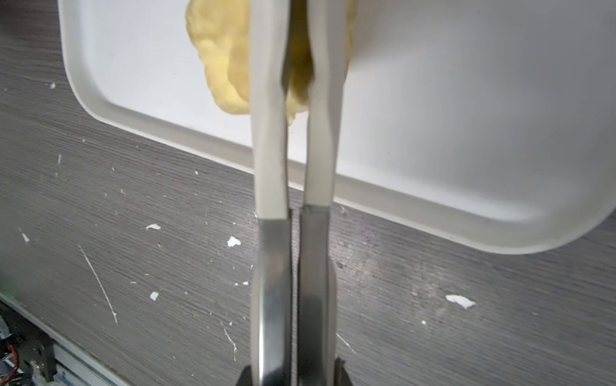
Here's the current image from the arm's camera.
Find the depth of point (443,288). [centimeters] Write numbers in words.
sixteen centimetres

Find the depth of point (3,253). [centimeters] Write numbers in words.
thirty-five centimetres

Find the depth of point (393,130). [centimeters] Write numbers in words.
fifteen centimetres

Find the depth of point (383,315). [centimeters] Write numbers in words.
eighteen centimetres

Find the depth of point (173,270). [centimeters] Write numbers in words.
twenty-four centimetres

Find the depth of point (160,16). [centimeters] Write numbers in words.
eighteen centimetres

